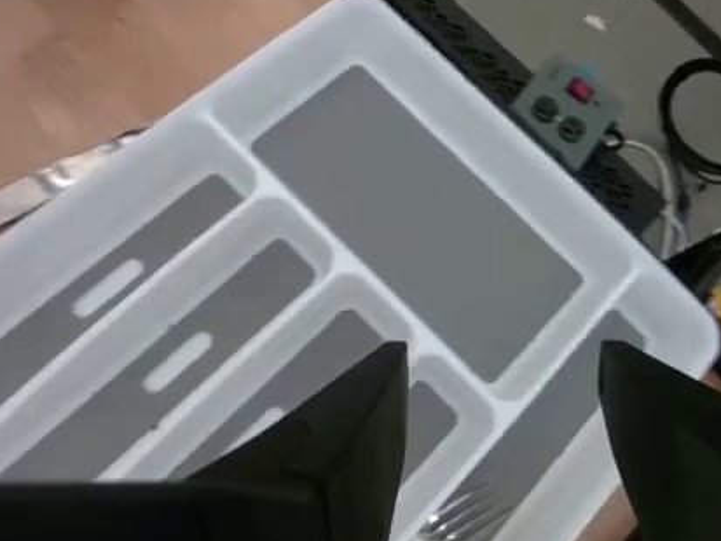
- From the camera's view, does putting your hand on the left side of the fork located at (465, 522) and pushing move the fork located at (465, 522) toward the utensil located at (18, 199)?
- No.
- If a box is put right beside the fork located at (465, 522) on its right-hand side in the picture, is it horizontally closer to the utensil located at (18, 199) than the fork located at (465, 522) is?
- No.
